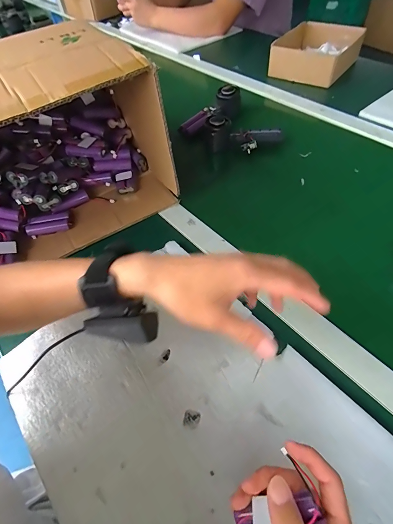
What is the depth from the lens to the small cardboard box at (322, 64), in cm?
78.5
